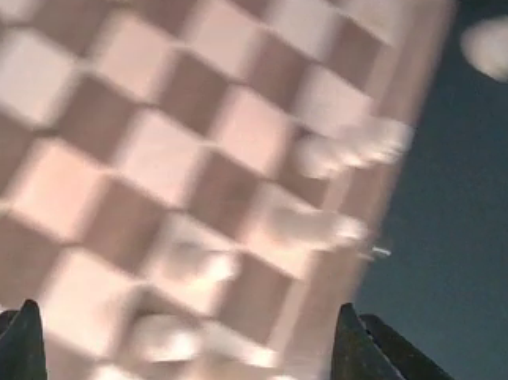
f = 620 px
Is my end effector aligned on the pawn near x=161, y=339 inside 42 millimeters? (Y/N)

N.

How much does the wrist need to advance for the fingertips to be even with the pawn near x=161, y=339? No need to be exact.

Around 3 inches.

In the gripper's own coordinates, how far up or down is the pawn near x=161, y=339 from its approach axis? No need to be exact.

Down 3 inches.

